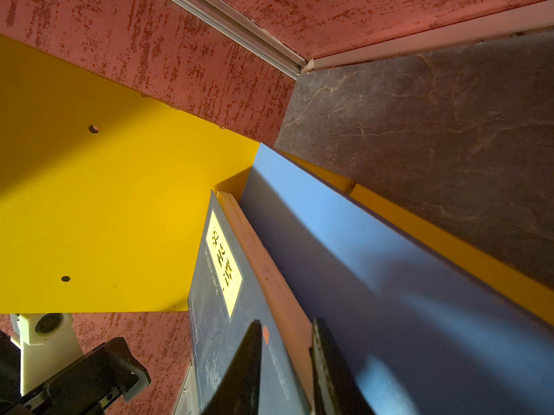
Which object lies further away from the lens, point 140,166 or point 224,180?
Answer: point 224,180
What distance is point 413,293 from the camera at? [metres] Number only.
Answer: 0.086
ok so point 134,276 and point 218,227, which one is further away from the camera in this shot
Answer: point 134,276
